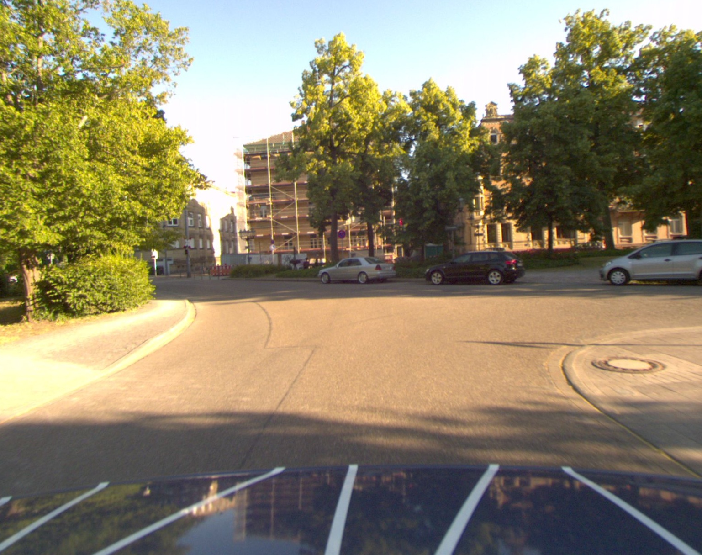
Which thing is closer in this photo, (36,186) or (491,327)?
(491,327)

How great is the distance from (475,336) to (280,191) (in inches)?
1807

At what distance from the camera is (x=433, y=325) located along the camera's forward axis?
9.31 meters

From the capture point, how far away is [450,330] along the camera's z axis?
341 inches

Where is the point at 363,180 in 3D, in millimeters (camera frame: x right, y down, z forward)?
(890, -6938, 29418)

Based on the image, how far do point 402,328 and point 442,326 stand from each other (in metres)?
0.87

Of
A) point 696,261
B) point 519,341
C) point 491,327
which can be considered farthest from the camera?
point 696,261

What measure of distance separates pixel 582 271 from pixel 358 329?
50.5ft

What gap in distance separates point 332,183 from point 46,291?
17733 mm

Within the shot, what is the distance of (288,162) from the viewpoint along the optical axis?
99.7ft

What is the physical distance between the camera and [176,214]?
13.4m

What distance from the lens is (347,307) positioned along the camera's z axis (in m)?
12.7

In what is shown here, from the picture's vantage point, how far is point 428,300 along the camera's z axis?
1354cm

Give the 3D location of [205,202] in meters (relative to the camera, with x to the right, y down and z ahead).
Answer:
(-25.77, -13.30, 73.29)

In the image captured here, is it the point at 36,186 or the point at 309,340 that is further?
the point at 36,186

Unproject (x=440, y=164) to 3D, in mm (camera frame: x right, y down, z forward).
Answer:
(5158, -6546, 23625)

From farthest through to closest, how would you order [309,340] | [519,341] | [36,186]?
[36,186] → [309,340] → [519,341]

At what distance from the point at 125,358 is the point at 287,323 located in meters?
3.92

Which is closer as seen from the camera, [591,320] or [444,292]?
[591,320]

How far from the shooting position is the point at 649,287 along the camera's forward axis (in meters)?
14.6

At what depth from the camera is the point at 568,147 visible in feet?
72.6

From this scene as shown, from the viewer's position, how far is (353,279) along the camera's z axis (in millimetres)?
21663

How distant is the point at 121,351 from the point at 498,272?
522 inches
